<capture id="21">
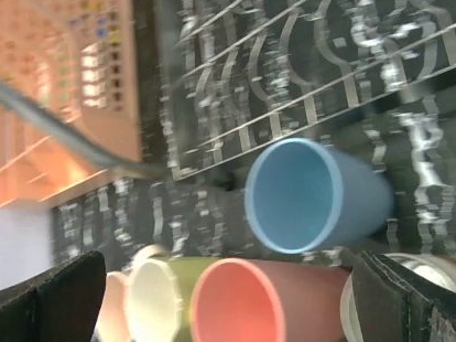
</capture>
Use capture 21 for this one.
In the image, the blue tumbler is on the right.
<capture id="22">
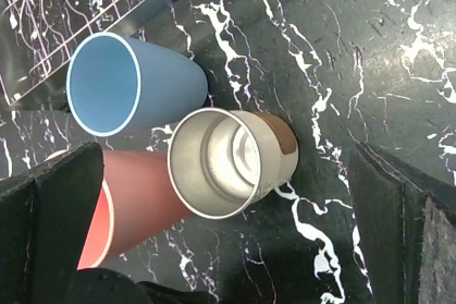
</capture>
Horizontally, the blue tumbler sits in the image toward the left.
